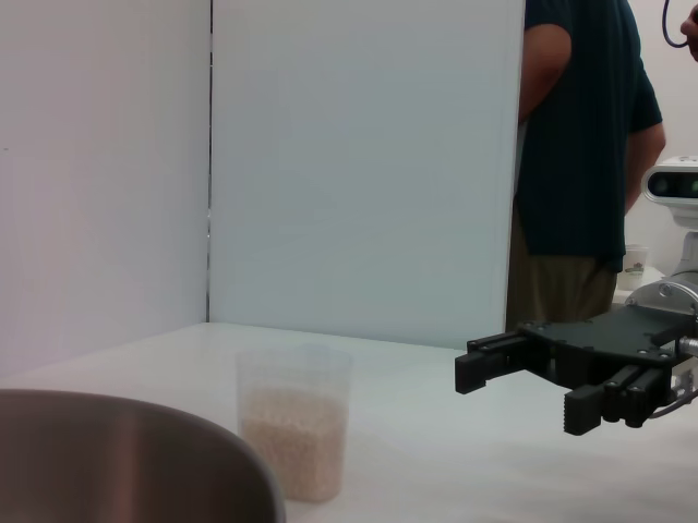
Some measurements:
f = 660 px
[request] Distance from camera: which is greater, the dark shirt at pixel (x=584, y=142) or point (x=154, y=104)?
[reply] the dark shirt at pixel (x=584, y=142)
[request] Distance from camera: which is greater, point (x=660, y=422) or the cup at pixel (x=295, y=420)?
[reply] point (x=660, y=422)
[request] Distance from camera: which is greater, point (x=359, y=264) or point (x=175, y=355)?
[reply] point (x=359, y=264)
